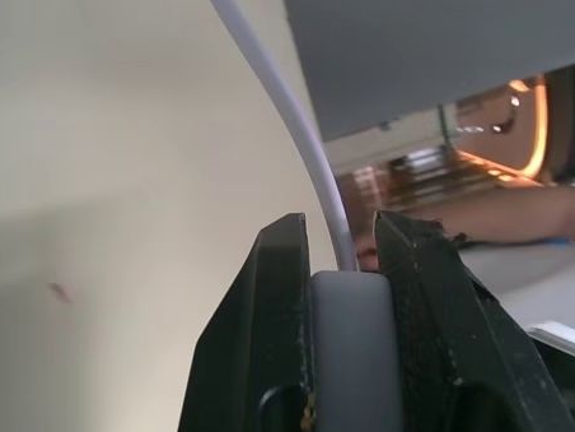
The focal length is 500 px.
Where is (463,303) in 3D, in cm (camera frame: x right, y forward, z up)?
(2.4, 6.7, -1.2)

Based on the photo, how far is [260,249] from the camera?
0.082m

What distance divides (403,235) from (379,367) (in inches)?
0.85

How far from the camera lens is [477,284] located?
74 millimetres

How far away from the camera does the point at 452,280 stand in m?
0.071

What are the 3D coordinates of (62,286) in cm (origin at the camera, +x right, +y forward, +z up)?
(-6.6, 15.1, -2.1)

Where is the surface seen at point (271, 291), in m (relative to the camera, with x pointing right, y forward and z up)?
(-0.002, 0.072, -0.011)

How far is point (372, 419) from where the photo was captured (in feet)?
0.231

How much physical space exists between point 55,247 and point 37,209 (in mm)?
12

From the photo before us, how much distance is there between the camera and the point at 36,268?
14.3 cm

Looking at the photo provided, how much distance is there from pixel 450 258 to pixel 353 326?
0.018m

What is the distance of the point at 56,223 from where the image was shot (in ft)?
0.505

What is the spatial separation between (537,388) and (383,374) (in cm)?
2.0

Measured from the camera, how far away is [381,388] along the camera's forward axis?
71 millimetres

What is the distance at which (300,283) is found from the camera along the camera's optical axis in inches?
2.91

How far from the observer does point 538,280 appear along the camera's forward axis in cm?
58.5

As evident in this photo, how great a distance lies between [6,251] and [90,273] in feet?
0.104
